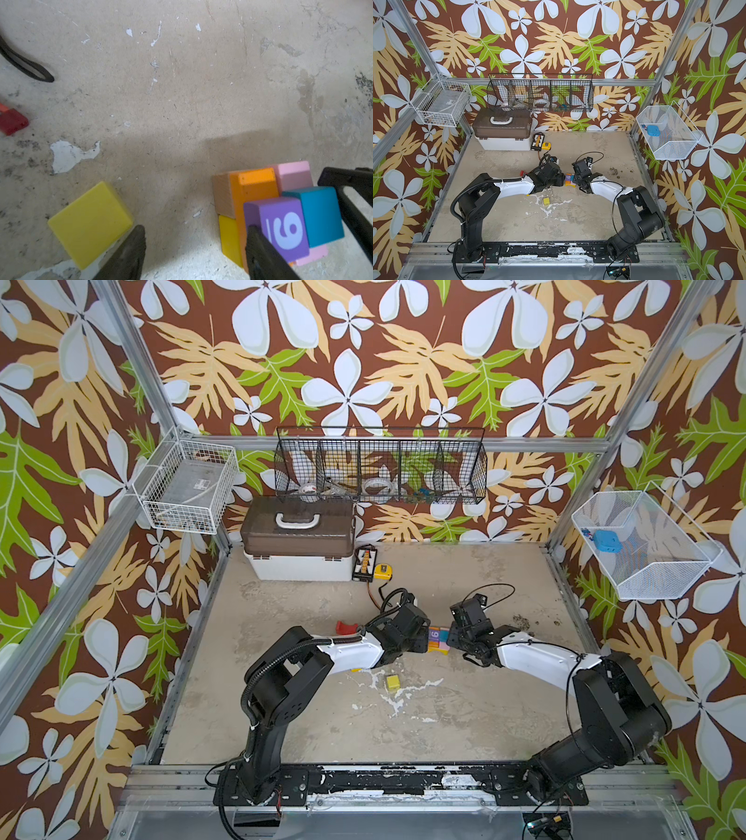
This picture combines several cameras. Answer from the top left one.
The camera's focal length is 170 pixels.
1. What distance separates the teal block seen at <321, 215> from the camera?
100 mm
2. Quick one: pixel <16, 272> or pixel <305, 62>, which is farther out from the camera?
pixel <305, 62>
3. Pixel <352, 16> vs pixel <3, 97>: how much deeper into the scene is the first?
162 mm
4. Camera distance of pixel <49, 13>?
145 mm
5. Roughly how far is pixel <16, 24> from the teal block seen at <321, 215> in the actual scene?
243 mm
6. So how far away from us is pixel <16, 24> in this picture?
137 mm
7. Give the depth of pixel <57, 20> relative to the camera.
146 mm
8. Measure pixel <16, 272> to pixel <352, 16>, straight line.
509 mm
